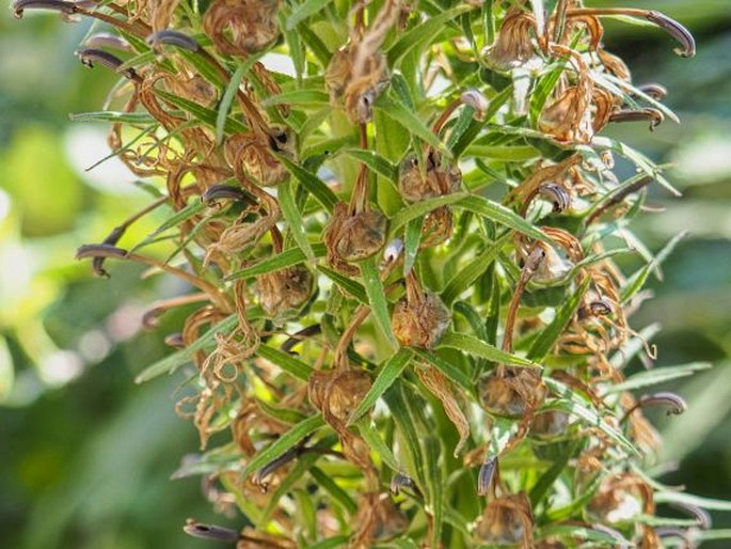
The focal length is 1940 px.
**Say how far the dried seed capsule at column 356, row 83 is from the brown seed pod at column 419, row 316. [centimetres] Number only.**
5.0

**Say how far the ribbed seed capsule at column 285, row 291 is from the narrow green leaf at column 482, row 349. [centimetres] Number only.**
4.1

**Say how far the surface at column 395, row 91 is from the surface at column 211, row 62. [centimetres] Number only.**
3.6

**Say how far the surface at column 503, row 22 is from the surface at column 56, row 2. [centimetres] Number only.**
8.8

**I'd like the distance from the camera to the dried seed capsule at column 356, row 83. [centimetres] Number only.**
33.8

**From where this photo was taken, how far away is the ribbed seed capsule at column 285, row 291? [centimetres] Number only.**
37.3

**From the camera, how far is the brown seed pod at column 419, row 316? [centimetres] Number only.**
36.3

